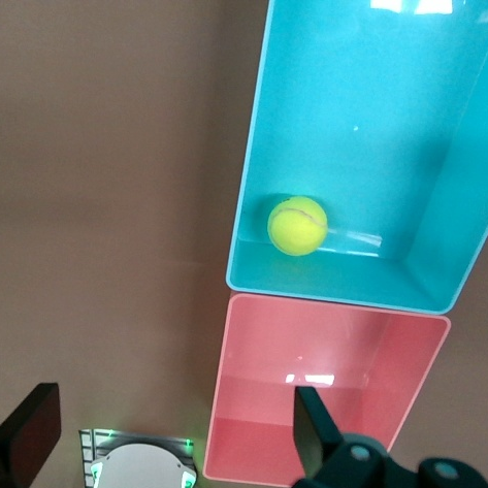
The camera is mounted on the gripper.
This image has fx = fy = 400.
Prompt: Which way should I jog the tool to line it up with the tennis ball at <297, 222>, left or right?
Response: The tennis ball at <297, 222> lies to the gripper's right.

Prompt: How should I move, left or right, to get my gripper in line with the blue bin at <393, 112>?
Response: With the gripper as reference, the blue bin at <393, 112> sits to the right.

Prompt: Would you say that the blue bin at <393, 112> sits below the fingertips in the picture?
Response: No.

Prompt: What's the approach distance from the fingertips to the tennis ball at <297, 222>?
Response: The remaining forward travel before the fingers are even with the tennis ball at <297, 222> is 26.9 cm.

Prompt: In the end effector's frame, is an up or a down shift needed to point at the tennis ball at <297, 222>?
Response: In the end effector's frame, pointing straight at the tennis ball at <297, 222> requires the gripper to move up.

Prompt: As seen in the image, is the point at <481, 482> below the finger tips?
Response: Yes.

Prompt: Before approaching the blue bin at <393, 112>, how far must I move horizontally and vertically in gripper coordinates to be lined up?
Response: The sideways and vertical offset from the gripper's axis to the blue bin at <393, 112> is 21.3 cm to the right and 17.4 cm up.

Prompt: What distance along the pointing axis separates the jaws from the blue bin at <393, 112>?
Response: Depth-wise, along the approach, the blue bin at <393, 112> lies in front of the fingers by 28.1 cm.

